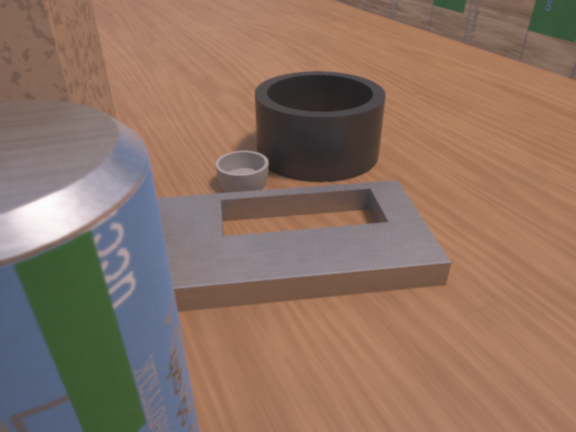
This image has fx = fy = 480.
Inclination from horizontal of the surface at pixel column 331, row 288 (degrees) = 90 deg
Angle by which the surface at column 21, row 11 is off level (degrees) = 90 deg
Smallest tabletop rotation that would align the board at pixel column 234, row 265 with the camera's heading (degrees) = 82 deg
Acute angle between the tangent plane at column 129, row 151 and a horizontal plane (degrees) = 45 deg
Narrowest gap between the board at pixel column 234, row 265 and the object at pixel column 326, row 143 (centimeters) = 3 centimetres
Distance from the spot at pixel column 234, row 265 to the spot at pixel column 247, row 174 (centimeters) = 9 centimetres
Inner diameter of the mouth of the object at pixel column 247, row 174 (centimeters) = 3 centimetres
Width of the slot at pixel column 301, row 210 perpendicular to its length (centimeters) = 4 centimetres
